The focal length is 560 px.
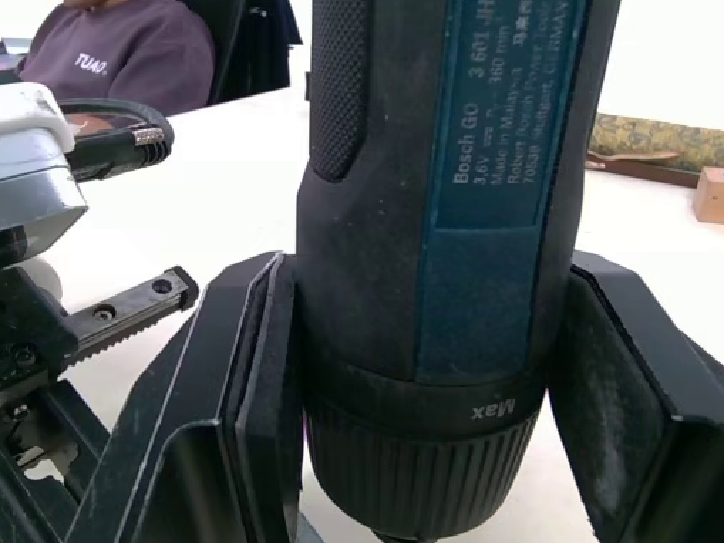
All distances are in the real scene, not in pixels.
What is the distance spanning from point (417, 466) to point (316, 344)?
0.072ft

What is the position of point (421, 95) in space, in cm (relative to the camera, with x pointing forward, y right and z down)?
(5.7, 0.6, -1.8)

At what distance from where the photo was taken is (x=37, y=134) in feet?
0.32

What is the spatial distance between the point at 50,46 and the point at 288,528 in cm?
105.5

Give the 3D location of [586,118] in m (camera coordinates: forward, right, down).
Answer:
(0.062, 0.025, -0.017)

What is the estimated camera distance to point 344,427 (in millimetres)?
79

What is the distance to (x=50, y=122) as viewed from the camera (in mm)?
99

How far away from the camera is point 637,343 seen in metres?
0.06

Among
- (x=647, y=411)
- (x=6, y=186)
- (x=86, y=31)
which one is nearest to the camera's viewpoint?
(x=647, y=411)

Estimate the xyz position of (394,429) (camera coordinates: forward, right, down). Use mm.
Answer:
(75, 4, 21)

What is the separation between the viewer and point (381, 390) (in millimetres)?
72

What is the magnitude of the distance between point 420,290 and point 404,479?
1.23 inches

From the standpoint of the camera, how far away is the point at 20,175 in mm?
93

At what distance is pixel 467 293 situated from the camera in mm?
66

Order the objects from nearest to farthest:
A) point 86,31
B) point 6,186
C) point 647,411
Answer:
1. point 647,411
2. point 6,186
3. point 86,31

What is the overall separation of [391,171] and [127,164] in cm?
9.0

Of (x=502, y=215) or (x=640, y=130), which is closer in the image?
(x=502, y=215)

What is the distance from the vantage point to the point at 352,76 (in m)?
0.06

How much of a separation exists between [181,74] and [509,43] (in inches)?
35.33

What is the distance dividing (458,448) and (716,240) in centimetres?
36.9

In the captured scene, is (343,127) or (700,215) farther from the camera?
(700,215)

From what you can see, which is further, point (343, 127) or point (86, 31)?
point (86, 31)

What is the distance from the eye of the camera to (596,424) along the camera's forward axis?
0.07 metres
